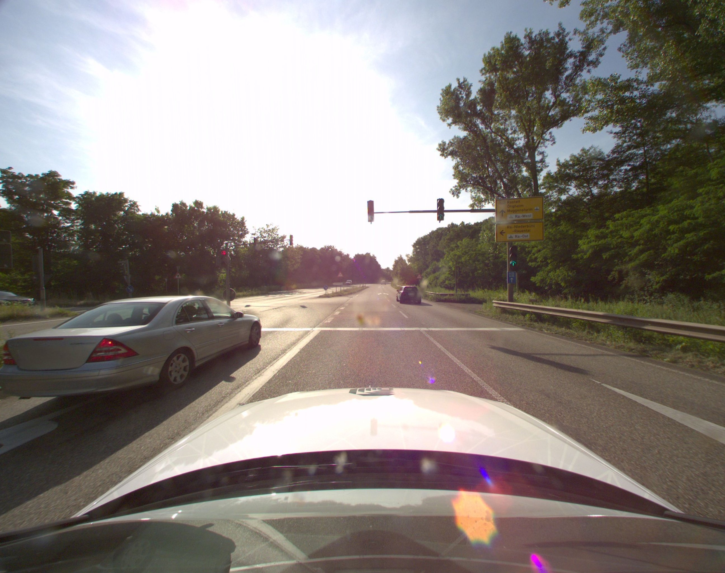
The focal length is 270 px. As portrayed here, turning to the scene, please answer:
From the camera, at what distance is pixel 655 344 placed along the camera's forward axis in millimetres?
6367

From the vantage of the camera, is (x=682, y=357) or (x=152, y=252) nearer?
(x=682, y=357)

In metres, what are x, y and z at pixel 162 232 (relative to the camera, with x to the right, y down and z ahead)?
(-28.30, -7.10, 37.44)

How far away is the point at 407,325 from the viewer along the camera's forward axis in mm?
10172

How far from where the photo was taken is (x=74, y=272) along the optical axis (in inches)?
1458

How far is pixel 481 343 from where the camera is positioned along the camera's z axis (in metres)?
7.04

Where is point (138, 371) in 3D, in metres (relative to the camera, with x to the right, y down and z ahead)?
(-2.97, 1.11, 3.52)

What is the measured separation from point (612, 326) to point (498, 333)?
9.11ft

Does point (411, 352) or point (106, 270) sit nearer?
point (411, 352)

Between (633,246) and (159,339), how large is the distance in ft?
84.4

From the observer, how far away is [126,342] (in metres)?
3.45

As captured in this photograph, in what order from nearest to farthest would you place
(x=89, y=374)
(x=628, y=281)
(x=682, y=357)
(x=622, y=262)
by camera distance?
(x=89, y=374), (x=682, y=357), (x=628, y=281), (x=622, y=262)

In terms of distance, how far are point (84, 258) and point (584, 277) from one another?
190 ft

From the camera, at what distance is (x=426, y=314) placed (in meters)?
14.0

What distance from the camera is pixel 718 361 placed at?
494cm

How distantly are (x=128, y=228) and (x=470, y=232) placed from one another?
66.6 meters

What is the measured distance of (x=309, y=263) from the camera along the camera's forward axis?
7800cm

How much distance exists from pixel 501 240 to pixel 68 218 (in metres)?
47.4

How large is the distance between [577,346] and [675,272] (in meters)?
16.7

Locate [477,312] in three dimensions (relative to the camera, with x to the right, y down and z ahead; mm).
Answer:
(5964, 1501, 14733)

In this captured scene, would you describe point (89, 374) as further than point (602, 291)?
No

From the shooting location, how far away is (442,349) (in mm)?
6374

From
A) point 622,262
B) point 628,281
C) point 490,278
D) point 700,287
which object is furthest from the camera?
point 490,278
